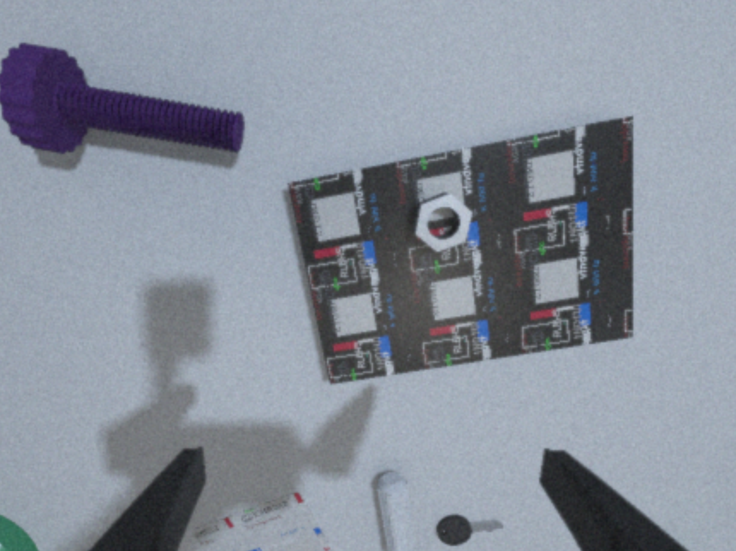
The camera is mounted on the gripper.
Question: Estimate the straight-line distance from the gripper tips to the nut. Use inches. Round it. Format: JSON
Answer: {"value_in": 5}

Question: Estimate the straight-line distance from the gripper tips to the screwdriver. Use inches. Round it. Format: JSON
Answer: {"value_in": 7}

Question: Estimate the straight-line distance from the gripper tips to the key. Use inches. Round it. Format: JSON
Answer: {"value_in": 9}

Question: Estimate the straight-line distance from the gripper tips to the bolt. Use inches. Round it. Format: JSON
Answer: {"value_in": 8}

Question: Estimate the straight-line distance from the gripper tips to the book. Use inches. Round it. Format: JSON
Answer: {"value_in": 6}

